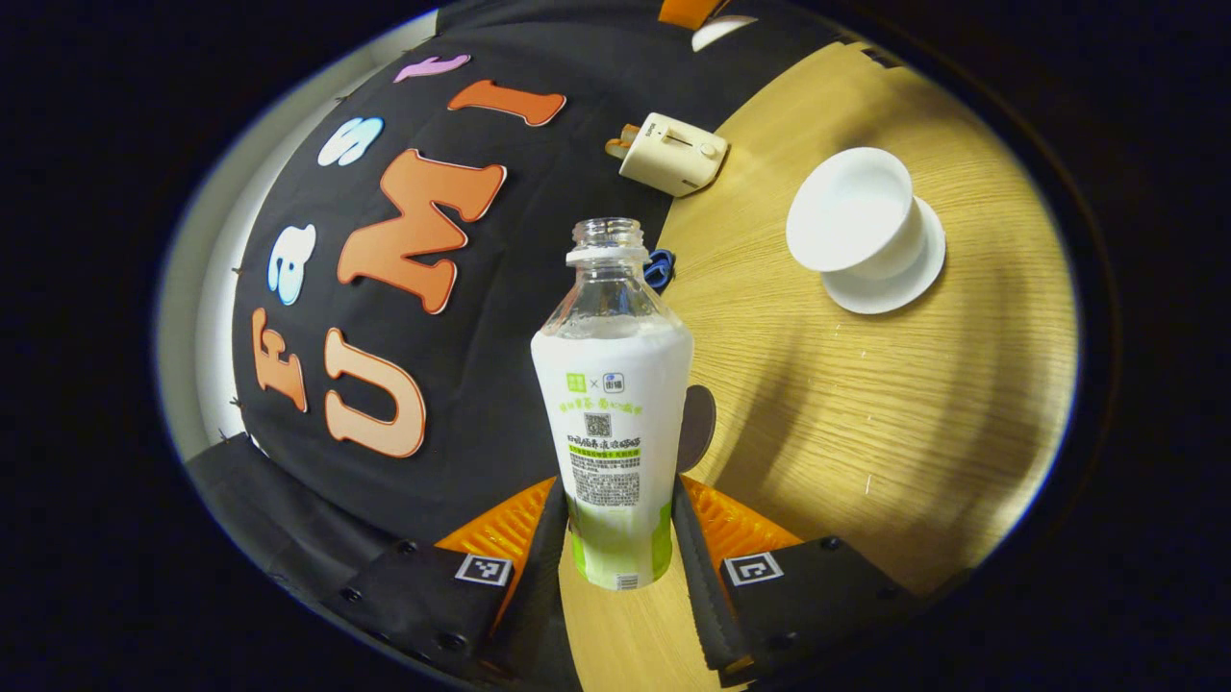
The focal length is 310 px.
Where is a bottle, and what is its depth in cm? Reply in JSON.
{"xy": [613, 339], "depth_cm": 8.8}
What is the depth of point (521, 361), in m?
0.599
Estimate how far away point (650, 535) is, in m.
0.111
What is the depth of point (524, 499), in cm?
11.4
